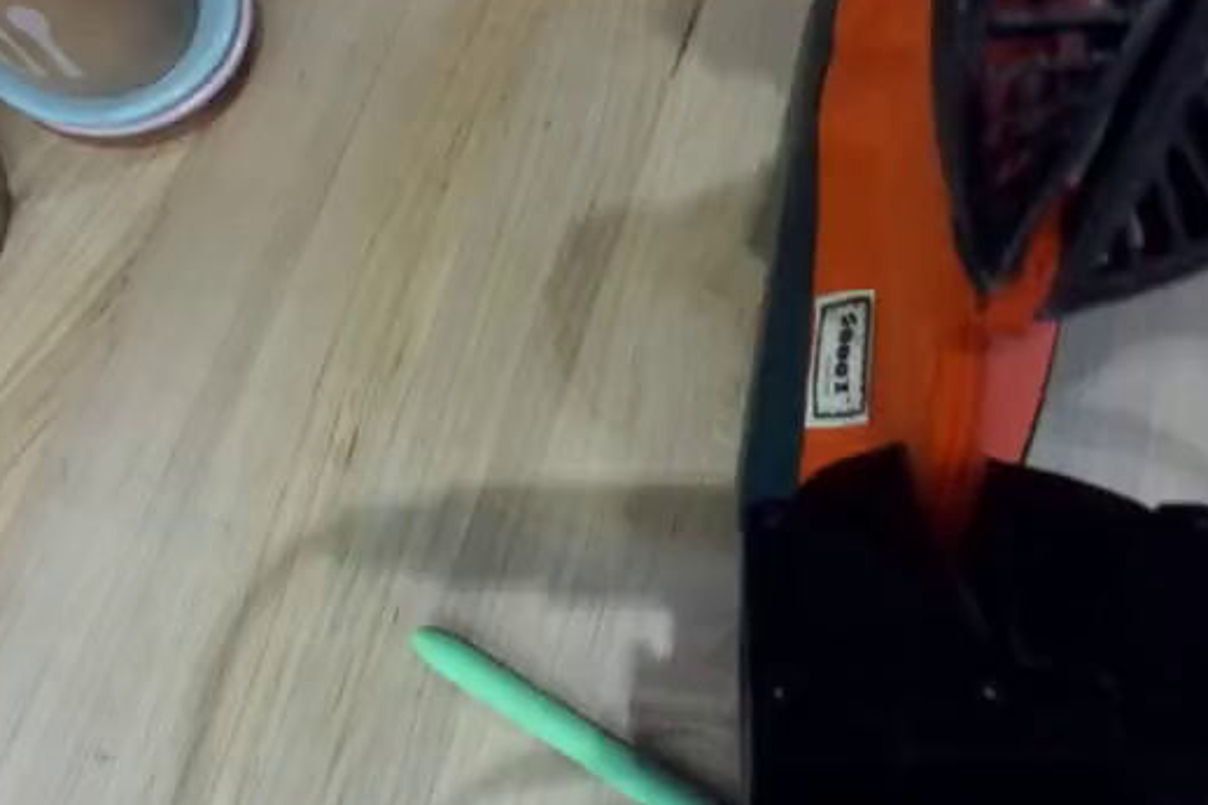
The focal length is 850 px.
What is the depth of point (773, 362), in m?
0.256
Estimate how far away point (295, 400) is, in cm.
25.3
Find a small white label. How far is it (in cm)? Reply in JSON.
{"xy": [843, 358], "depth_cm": 20.5}
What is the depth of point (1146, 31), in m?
0.146
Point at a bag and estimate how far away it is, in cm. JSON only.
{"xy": [887, 276], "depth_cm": 19.8}
